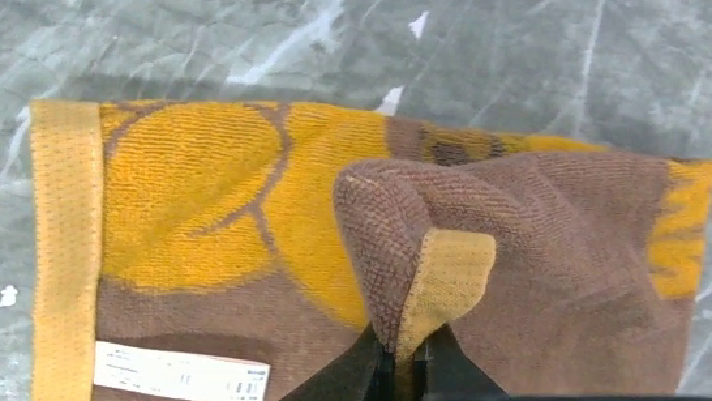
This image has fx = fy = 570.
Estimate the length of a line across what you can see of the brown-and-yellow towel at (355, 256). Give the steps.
True size ~ 25.6 cm
Edge pixels: (38, 256), (702, 256)
Apparent size = 702 - 38 = 664 px
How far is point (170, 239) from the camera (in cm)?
17.9
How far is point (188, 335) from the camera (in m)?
0.19
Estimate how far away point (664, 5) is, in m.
0.25
